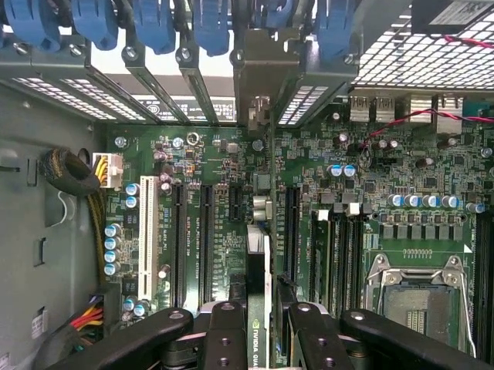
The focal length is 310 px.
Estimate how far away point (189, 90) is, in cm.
14.5
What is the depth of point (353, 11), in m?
0.10
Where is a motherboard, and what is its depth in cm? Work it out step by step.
Pixel: (360, 220)
Edges: (106, 235), (478, 235)
Span in pixels = 478 - 106 = 372 px
Actual span ≈ 27.3 cm
Depth = focal length * actual span / span in pixels = 310 * 27.3 / 372 = 22.8 cm
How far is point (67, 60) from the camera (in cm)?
11.2
